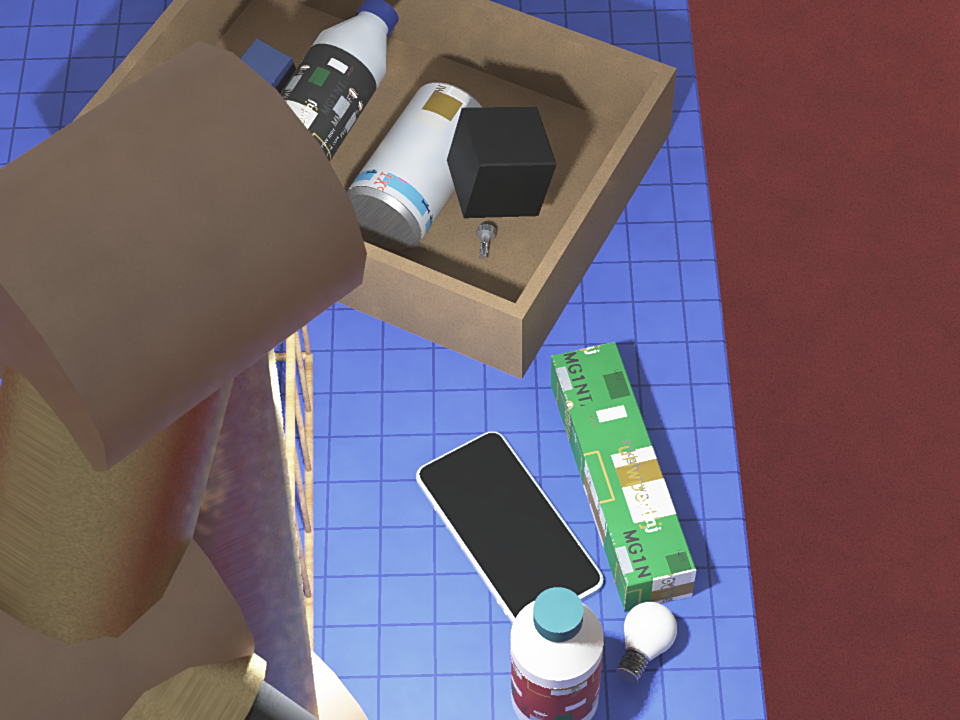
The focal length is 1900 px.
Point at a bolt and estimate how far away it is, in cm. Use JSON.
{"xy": [485, 237], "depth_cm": 142.7}
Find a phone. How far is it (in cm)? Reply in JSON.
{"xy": [506, 524], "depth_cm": 129.5}
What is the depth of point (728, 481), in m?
1.321
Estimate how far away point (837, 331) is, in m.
2.391
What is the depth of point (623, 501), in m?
1.268
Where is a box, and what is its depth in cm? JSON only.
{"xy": [621, 477], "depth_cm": 127.9}
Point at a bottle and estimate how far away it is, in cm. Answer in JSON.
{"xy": [556, 658], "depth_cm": 114.1}
